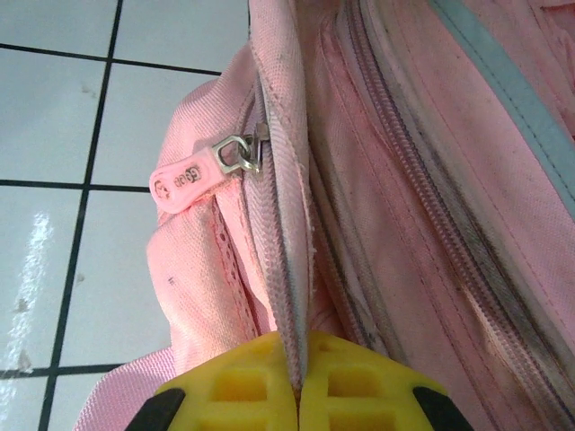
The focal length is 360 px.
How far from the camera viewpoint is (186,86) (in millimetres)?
250

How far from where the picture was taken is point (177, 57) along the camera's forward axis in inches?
10.17

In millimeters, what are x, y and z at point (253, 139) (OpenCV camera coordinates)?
(-8, -19, 86)

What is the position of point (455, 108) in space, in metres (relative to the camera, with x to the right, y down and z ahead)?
(0.062, -0.041, 0.131)

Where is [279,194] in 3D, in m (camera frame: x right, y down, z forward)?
(-0.002, -0.005, 0.075)

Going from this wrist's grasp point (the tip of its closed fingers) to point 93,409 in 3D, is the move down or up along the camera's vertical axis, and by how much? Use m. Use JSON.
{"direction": "down", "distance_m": 0.037}

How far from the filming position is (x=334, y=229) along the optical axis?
0.360 ft

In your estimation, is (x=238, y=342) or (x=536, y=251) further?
(x=536, y=251)

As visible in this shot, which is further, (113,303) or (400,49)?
(113,303)

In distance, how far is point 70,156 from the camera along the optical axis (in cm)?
21.0

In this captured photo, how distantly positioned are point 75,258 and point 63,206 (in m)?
0.032

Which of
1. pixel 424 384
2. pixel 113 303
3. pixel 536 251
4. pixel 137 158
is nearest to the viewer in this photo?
pixel 424 384

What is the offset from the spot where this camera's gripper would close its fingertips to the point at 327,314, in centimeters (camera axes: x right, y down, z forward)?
(1.0, -0.6, 1.4)

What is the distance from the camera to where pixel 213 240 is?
0.097 meters

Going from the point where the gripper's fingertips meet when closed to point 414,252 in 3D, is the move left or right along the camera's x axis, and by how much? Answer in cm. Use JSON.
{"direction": "right", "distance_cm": 3.9}

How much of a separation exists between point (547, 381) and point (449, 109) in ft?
0.312

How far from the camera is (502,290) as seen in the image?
0.112 meters

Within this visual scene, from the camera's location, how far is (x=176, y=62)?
256 millimetres

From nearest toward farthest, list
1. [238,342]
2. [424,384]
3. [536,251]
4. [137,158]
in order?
1. [424,384]
2. [238,342]
3. [536,251]
4. [137,158]

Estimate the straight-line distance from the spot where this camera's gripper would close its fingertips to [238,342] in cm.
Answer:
1.5

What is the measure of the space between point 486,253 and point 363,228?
42 mm

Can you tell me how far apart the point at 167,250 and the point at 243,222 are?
0.089 ft

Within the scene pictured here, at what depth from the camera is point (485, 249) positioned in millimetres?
115

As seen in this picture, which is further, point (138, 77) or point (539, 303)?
point (138, 77)

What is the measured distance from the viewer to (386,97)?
0.122 m

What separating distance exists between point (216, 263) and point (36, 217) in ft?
0.500

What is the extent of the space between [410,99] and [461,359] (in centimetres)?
8.9
